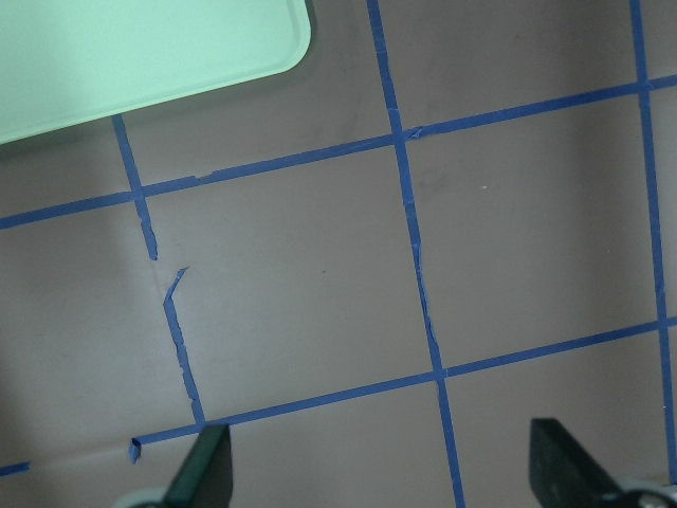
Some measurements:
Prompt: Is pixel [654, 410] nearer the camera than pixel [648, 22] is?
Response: nope

